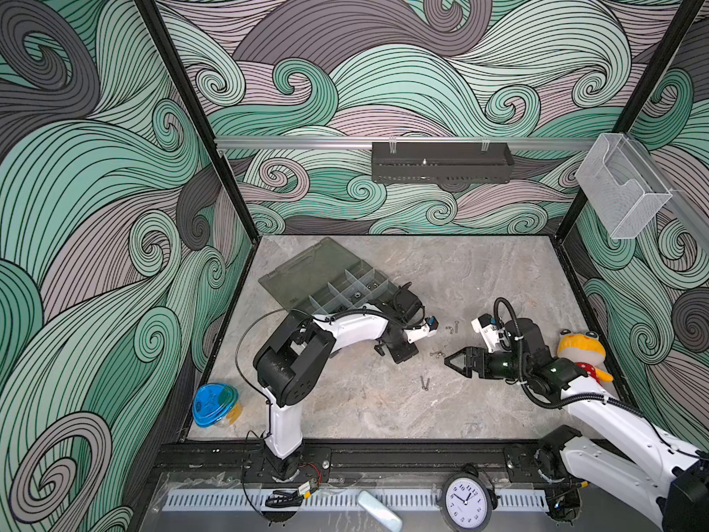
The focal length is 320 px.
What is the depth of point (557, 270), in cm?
113.7
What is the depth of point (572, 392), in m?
0.552
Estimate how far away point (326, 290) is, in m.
1.046
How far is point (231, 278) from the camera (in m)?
1.118
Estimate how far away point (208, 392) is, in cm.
76.5
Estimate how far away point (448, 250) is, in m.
1.193
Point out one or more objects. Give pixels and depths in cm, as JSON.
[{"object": "blue lid fruit cup", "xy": [215, 404], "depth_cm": 74.2}]
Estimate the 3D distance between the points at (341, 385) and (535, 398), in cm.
49.5
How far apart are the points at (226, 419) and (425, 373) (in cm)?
51.3
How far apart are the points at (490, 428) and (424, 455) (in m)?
0.179
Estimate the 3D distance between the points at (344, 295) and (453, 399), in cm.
43.5
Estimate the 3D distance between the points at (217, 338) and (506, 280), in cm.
96.2
